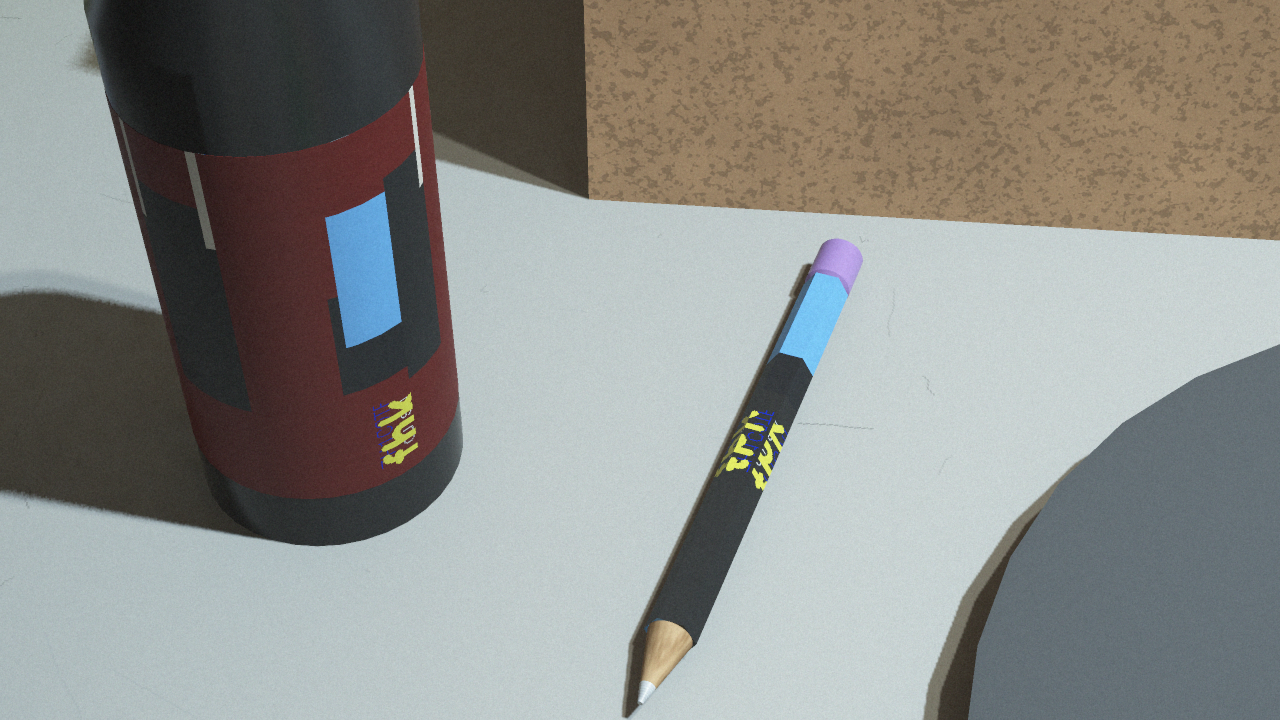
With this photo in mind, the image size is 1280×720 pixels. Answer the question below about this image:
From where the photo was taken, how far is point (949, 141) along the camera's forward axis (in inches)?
16.78

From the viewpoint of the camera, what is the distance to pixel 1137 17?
0.397 meters

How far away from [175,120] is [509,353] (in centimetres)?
13.1

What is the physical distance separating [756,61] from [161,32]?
169 mm

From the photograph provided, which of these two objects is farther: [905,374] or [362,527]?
[905,374]

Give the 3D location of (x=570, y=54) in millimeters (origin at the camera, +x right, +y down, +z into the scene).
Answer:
(-20, -86, 496)

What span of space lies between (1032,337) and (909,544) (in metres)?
0.072

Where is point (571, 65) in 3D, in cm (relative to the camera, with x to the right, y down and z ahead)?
(-1.9, -8.2, 49.2)

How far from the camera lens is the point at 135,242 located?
0.437m

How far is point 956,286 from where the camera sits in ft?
1.396

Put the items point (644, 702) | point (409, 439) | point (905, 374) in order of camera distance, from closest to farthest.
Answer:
1. point (644, 702)
2. point (409, 439)
3. point (905, 374)

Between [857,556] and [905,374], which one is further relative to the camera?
[905,374]

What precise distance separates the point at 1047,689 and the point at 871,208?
6.08 inches

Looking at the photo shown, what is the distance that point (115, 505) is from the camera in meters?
0.376

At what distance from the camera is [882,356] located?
1.339 feet

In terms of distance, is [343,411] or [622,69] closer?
[343,411]

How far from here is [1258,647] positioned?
34.1cm

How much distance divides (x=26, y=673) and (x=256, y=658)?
4.5cm

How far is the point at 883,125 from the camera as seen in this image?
425mm

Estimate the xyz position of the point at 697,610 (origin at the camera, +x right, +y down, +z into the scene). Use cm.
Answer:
(1.1, 4.9, 34.5)

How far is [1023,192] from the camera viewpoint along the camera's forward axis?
0.435m

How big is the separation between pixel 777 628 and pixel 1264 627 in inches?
3.74

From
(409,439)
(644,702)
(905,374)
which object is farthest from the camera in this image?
(905,374)
